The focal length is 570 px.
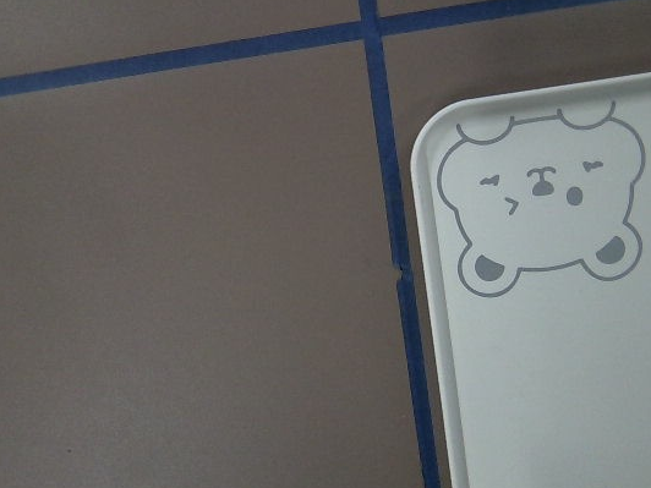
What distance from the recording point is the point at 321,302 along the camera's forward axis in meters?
0.327

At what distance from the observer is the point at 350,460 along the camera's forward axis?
34.1 cm

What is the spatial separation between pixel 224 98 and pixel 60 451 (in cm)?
23.4

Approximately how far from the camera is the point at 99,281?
0.331 m

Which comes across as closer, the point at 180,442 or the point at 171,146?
the point at 171,146

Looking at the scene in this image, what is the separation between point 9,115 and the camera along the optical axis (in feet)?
1.045

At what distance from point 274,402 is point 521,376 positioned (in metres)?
0.144

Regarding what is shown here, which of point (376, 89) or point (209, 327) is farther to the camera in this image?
point (209, 327)

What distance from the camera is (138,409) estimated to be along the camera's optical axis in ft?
1.120

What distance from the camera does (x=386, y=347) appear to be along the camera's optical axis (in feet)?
1.081

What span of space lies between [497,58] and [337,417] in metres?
0.222

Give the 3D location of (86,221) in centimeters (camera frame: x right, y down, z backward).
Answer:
(-13.7, -1.3, -32.6)

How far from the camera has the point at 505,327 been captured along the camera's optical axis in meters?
0.323

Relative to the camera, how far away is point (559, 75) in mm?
304

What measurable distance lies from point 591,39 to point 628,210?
0.095m

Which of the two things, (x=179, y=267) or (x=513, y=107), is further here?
(x=179, y=267)

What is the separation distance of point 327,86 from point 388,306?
128mm

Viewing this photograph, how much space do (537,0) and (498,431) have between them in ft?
0.790

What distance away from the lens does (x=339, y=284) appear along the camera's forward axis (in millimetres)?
326

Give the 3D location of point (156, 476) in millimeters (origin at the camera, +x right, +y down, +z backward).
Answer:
(-102, 141, -347)

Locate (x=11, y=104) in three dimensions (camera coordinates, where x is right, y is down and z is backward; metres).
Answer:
(-0.175, -0.078, -0.318)
